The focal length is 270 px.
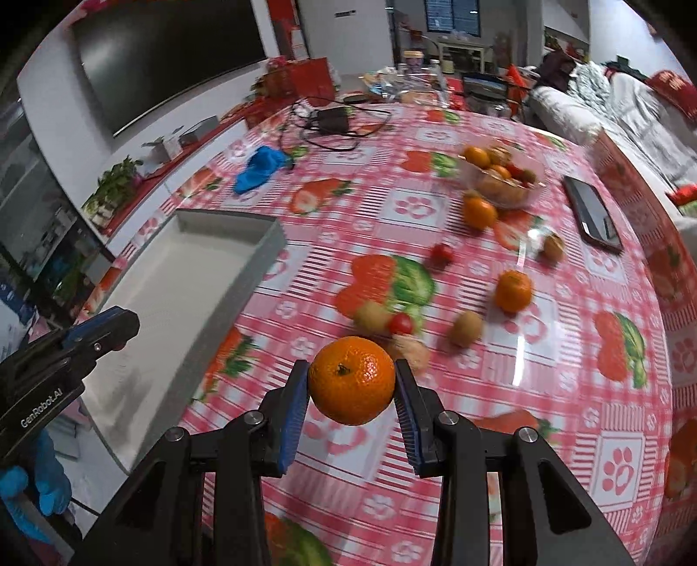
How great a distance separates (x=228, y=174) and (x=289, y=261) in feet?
0.964

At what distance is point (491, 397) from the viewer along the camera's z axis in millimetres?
166

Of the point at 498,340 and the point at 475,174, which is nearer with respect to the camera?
the point at 498,340

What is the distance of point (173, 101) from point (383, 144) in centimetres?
205.5

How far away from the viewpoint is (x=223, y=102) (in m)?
1.748

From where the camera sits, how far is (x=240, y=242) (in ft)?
0.974

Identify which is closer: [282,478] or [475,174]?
[282,478]

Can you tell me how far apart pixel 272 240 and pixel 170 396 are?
175 mm

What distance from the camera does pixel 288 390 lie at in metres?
0.093

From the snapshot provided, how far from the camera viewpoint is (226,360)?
0.214 meters

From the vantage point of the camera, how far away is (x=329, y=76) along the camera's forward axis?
2.199m

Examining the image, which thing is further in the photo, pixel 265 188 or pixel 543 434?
pixel 265 188

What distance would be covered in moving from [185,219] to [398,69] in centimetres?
116.4

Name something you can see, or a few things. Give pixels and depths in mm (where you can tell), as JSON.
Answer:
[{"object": "clear bowl", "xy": [505, 183]}, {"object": "mandarin", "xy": [351, 380], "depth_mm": 101}, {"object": "tablecloth", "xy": [501, 392], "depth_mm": 166}]

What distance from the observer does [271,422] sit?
0.250 feet

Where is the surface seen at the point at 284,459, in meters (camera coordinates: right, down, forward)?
(-0.019, 0.047, 0.066)

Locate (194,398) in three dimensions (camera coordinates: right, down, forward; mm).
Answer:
(-138, 89, 195)

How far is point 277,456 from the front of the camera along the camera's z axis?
0.208 feet
